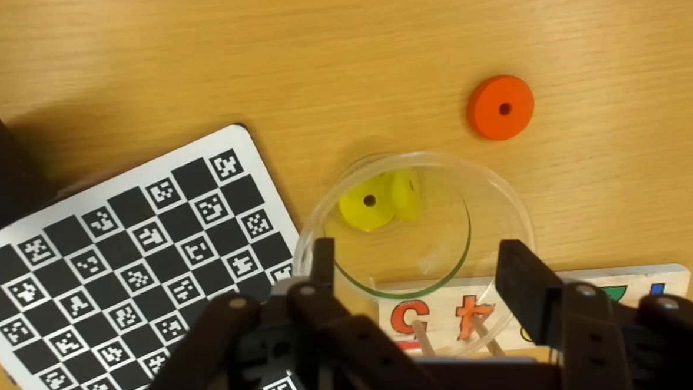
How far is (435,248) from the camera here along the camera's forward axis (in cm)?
28.7

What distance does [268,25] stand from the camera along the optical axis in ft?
0.776

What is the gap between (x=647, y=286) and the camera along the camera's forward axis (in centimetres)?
29.8

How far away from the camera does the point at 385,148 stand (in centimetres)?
26.4

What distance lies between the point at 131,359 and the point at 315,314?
0.226 metres

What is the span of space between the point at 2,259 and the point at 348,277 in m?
0.204

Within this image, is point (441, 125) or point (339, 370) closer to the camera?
point (339, 370)

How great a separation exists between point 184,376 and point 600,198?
285 mm

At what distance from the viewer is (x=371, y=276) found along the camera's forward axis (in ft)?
0.947

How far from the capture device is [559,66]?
0.258 meters

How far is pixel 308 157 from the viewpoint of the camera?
10.28 inches

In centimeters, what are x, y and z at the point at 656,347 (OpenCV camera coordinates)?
(8.0, 3.9, 11.3)

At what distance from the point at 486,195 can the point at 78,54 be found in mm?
250

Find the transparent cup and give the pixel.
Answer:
(517, 208)

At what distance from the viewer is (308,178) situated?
0.869 feet

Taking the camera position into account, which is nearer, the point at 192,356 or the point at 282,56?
the point at 192,356

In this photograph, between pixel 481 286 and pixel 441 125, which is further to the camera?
pixel 481 286

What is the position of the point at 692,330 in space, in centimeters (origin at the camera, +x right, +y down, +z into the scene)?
(8.3, 3.2, 10.4)
